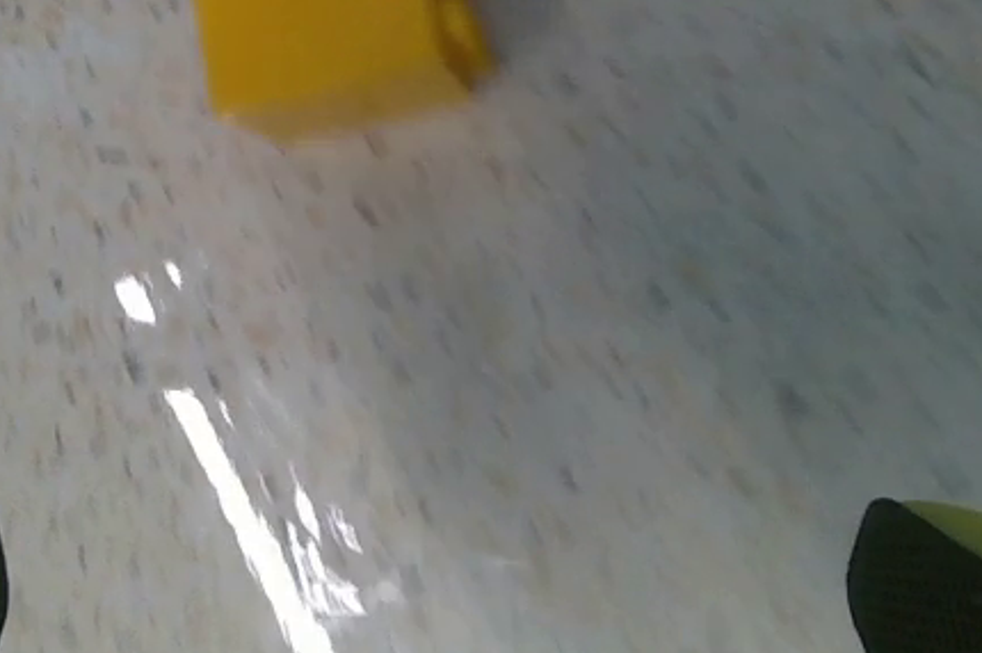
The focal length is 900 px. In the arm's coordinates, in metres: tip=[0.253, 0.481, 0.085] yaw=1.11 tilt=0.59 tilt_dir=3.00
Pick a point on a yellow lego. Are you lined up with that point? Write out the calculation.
Yellow lego: pixel (334, 14)
Going straight down, the gripper lands at: (503, 445)
Offset right in the image: about -0.021 m
Offset up in the image: about 0.070 m
Image right, in the arm's axes = (cos(yaw), sin(yaw)) = (cos(1.11), sin(1.11)) = (0.445, 0.896)
Image up, in the arm's axes = (-sin(yaw), cos(yaw)) = (-0.896, 0.445)
Move = offset right * image right + offset up * image up = -0.021 * (0.445, 0.896) + 0.070 * (-0.896, 0.445) = (-0.072, 0.012) m
Target = tip + move = (0.253, 0.481) + (-0.072, 0.012) = (0.181, 0.493) m
Distance to move = sqrt((-0.072)^2 + 0.012^2) = 0.073 m
Lined up (within 0.02 m)? 0.073 >= 0.02, so no
